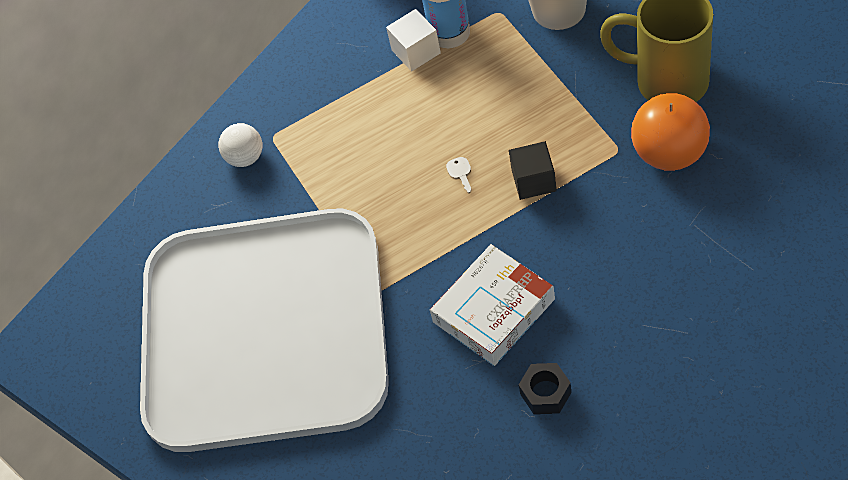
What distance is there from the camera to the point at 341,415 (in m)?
1.214

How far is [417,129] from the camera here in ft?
4.495

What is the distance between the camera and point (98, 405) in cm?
125.7

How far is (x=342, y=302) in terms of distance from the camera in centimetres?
127.4

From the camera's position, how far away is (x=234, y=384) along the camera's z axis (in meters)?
1.245

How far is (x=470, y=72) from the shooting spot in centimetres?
139.8

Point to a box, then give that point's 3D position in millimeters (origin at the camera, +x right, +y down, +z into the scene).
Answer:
(492,304), at (61, 57, 1227)

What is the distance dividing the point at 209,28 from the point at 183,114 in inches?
4.88

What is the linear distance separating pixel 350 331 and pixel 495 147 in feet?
0.778

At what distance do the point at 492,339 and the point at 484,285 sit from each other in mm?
55

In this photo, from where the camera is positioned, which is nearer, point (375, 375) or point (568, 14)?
point (375, 375)

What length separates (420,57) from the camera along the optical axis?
1402mm

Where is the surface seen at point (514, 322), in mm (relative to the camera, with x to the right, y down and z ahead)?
(79, 72, 1214)

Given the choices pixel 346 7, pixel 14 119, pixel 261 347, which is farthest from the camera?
pixel 14 119

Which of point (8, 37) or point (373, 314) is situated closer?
point (373, 314)

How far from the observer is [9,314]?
5.778 feet

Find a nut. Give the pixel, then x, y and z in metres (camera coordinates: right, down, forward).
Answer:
(539, 376), at (0.100, 0.118, 1.199)

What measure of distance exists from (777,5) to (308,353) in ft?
1.925

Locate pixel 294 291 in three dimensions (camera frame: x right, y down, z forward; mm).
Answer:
(-120, 48, 1288)
